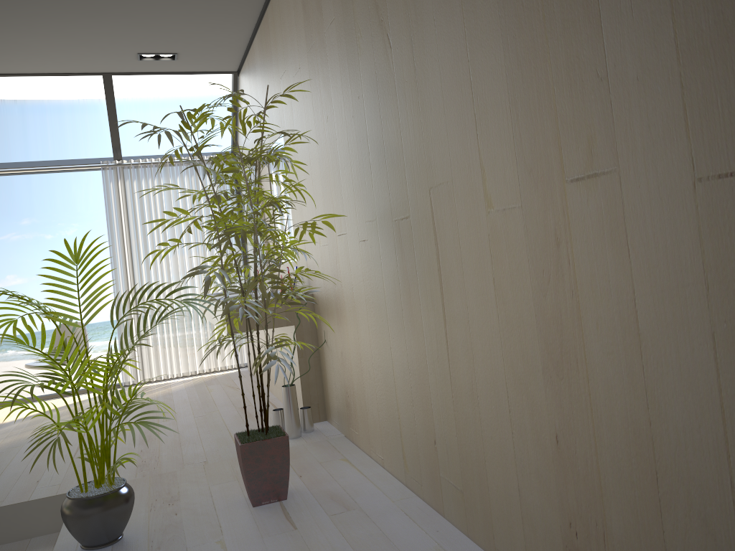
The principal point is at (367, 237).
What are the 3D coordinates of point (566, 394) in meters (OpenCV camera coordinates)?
(0.48, 0.38, 1.52)

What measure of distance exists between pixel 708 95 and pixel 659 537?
87 cm

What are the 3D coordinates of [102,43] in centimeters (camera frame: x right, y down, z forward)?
(-197, -144, 473)

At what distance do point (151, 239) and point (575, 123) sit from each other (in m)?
5.21

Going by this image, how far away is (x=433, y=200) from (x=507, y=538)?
1.06 metres

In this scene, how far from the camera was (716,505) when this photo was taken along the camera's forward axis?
113 cm

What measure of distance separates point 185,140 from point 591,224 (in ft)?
51.5

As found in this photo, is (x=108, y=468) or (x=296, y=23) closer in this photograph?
(x=108, y=468)

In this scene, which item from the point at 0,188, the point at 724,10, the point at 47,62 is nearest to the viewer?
the point at 724,10

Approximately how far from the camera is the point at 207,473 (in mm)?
3094

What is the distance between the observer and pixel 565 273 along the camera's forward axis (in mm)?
1482

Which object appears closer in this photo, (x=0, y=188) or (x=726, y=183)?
(x=726, y=183)

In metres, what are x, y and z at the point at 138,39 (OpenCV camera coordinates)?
(-1.70, -1.47, 4.72)

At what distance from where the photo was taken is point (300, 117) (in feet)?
12.3

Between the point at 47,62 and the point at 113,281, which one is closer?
the point at 47,62

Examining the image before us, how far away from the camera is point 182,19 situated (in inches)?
175

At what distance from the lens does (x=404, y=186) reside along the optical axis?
2349mm

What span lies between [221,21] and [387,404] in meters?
3.12

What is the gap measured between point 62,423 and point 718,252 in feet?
7.03

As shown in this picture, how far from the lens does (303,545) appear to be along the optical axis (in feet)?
7.16

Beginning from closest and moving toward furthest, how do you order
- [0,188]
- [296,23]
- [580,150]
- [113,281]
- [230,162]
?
[580,150], [230,162], [296,23], [113,281], [0,188]

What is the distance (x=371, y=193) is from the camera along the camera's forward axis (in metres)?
2.70

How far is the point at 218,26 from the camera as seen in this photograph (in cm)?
465
